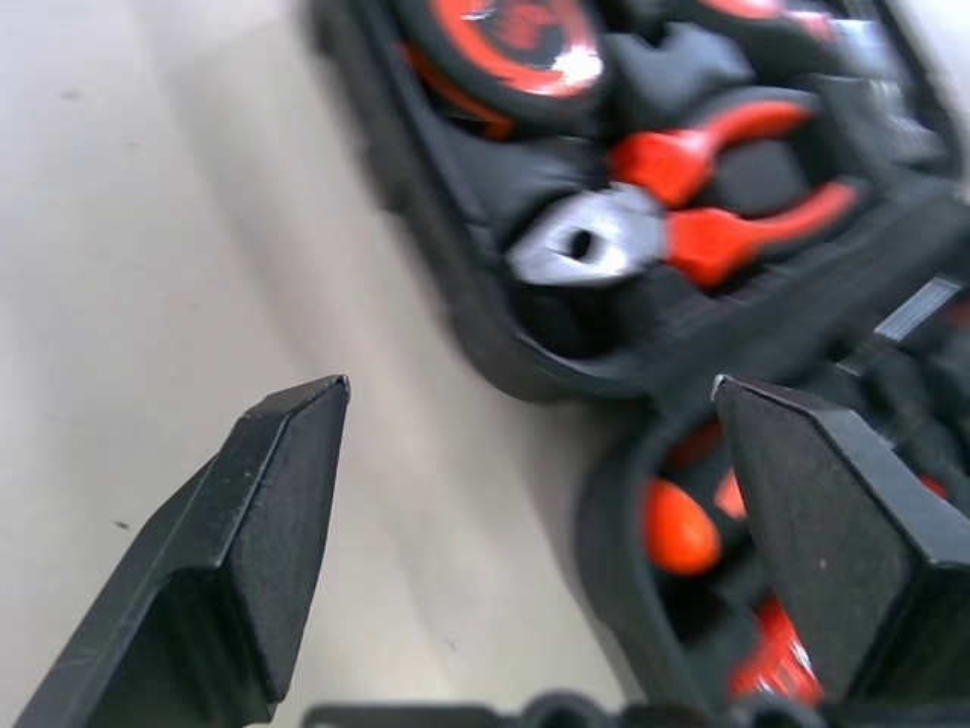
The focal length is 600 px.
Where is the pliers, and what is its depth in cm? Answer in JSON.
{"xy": [597, 238], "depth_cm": 14.3}
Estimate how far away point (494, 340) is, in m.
0.131
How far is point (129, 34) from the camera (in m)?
0.133
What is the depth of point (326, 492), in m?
0.093
